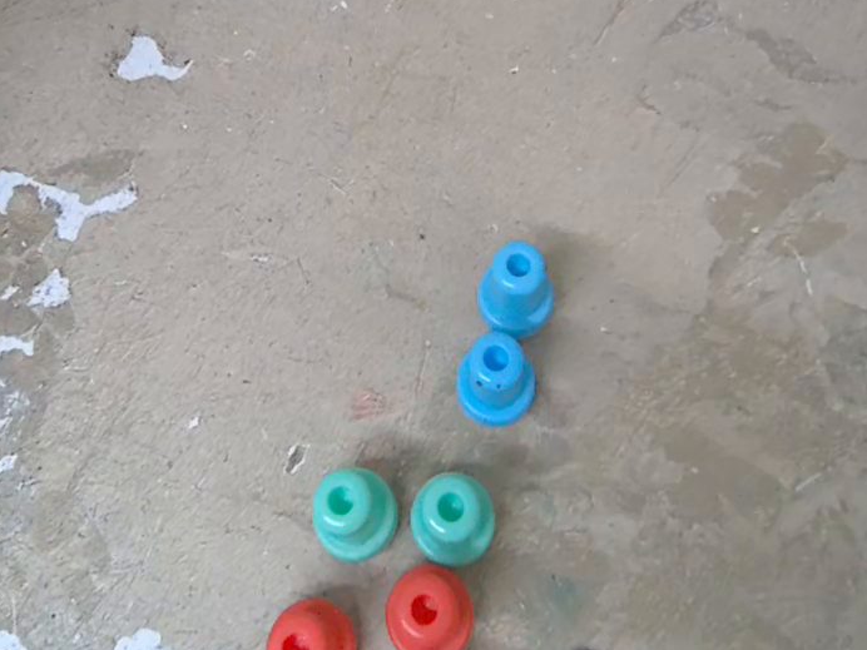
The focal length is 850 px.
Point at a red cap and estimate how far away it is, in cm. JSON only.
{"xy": [426, 603], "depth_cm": 23.6}
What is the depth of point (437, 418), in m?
0.29
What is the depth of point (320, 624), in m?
0.23
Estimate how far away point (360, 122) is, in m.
0.34
